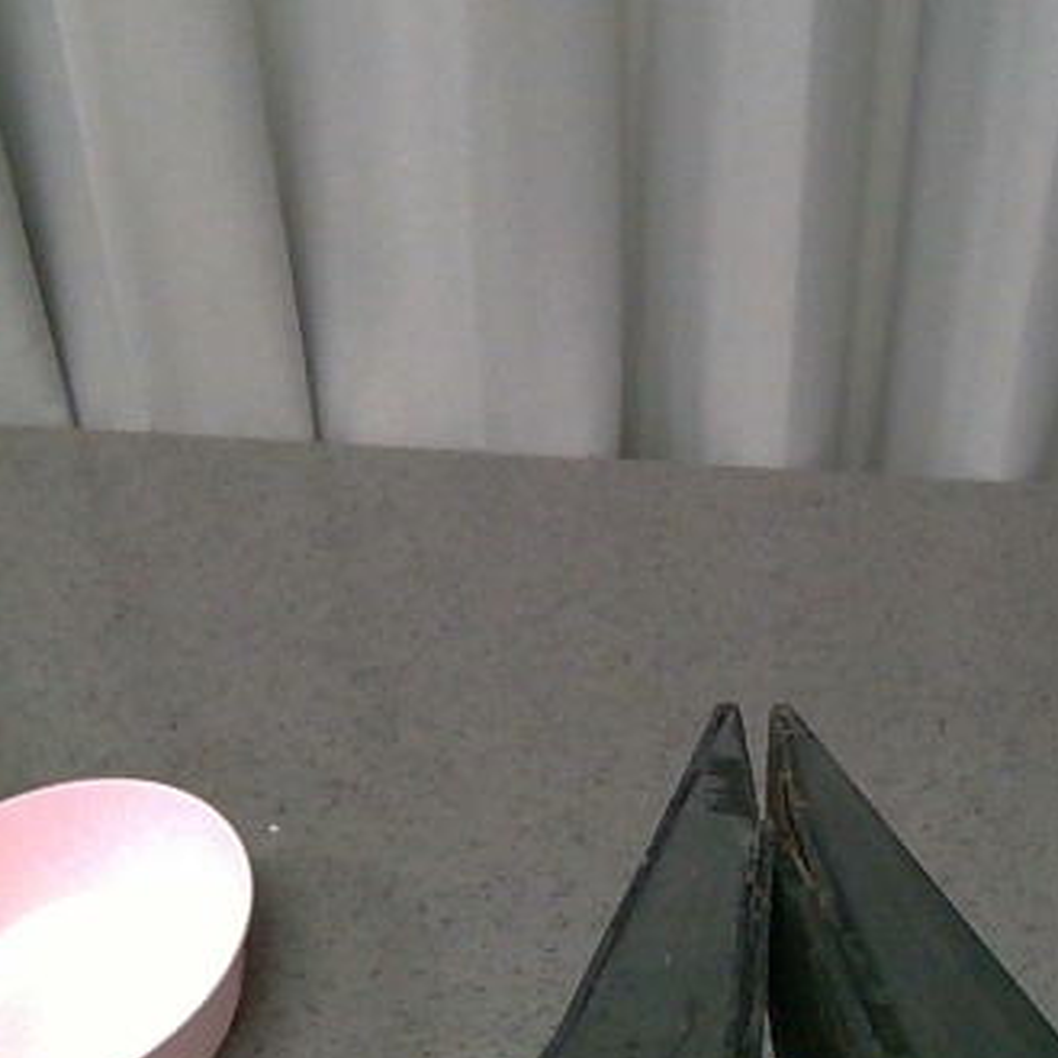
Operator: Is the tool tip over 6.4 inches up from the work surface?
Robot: yes
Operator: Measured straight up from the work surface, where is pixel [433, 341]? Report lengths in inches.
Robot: Its height is 2.7 inches.
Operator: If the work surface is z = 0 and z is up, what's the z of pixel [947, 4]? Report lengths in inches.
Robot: Its height is 9.4 inches.
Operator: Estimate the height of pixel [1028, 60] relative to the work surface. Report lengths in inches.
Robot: It's 8.6 inches up.
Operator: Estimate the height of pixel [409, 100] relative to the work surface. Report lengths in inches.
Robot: Its height is 7.8 inches.
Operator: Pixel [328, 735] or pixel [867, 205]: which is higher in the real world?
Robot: Pixel [867, 205] is higher.
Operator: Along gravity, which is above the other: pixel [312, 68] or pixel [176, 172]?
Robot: Pixel [312, 68] is higher.
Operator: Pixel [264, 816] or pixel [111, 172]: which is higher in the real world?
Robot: It's pixel [111, 172].
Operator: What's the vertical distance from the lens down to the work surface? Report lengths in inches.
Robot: The camera is at 14.3 inches.
